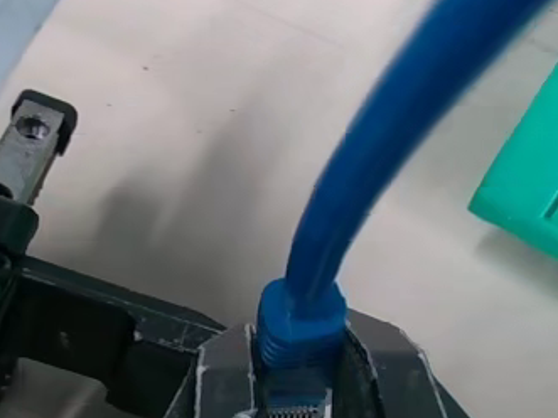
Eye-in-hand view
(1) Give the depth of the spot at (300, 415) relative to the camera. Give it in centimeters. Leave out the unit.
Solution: 9.4
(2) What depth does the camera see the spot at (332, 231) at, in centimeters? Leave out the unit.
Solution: 6.8
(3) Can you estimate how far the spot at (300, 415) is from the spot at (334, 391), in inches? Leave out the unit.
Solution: 0.4
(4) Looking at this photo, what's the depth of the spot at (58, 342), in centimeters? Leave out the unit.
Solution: 12.6
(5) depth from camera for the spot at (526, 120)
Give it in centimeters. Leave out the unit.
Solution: 14.4
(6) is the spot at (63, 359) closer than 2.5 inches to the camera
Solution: No
